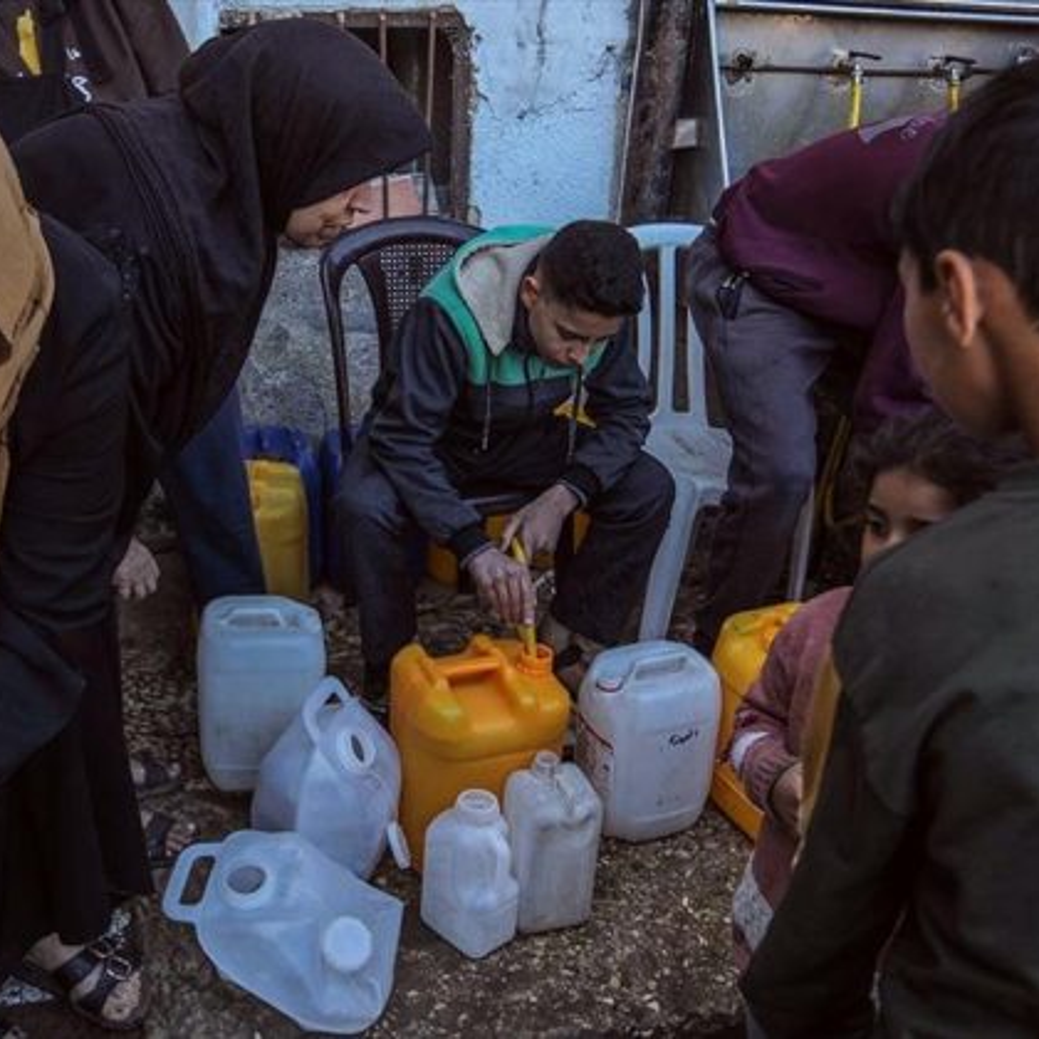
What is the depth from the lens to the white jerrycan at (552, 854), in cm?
224.4
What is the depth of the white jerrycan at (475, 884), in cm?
221.5
